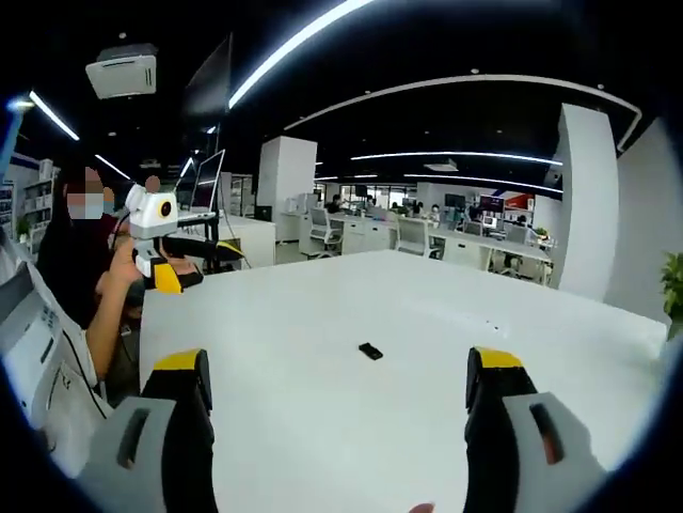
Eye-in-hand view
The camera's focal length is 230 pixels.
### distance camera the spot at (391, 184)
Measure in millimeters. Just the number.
4947

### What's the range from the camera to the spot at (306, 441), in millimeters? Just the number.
174

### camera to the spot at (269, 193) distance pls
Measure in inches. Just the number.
198.7

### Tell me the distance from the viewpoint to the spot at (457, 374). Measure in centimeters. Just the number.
27.9

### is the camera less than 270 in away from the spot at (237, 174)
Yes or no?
yes

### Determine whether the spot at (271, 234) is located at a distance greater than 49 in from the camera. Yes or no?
yes

